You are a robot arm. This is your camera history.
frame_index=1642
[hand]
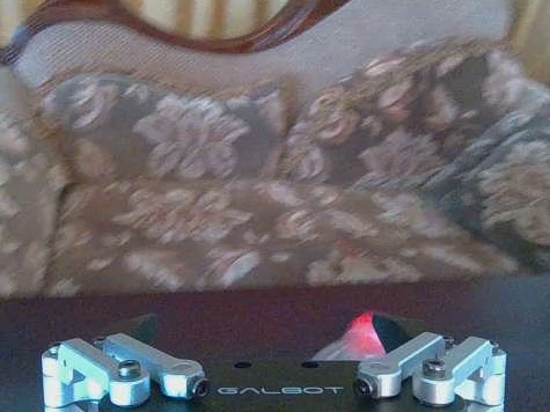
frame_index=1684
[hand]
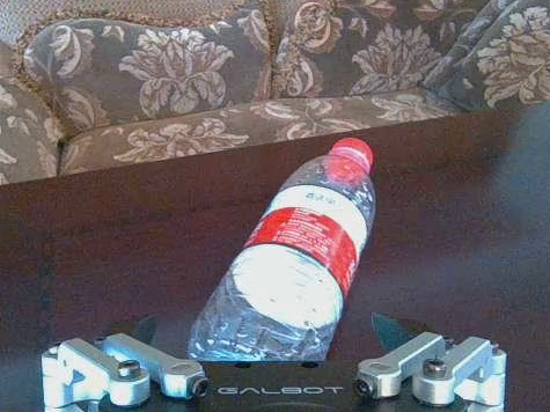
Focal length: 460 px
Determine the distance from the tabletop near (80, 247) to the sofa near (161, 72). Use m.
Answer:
Around 1.01 m.
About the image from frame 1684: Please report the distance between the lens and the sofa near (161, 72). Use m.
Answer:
Around 1.22 m.
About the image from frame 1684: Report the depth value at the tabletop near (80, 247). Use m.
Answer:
It's roughly 0.31 m from the lens.
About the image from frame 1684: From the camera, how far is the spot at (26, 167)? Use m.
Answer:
About 0.86 m from the camera.
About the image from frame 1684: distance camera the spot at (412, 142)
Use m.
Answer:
I'd estimate 0.43 m.
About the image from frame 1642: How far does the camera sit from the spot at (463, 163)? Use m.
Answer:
Close to 1.38 m.
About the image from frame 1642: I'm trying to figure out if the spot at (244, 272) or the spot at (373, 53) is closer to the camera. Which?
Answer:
The spot at (244, 272) is closer to the camera.
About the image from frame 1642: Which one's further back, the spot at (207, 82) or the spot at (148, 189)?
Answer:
I think the spot at (207, 82).
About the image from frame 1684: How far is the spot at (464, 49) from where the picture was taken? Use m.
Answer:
1.31 m from the camera.
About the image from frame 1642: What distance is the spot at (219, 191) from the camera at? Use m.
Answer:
Somewhere near 1.25 m.
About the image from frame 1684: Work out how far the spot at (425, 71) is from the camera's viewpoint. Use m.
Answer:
Somewhere near 1.45 m.
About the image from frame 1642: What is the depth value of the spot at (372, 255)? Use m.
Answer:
Estimated at 1.12 m.
